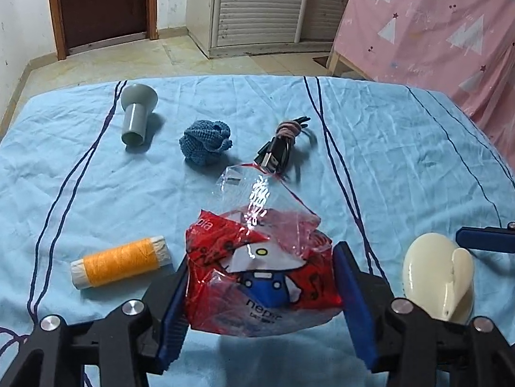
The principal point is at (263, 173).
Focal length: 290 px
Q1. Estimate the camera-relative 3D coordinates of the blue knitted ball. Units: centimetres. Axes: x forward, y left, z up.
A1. (19.5, 4.2, 2.6)

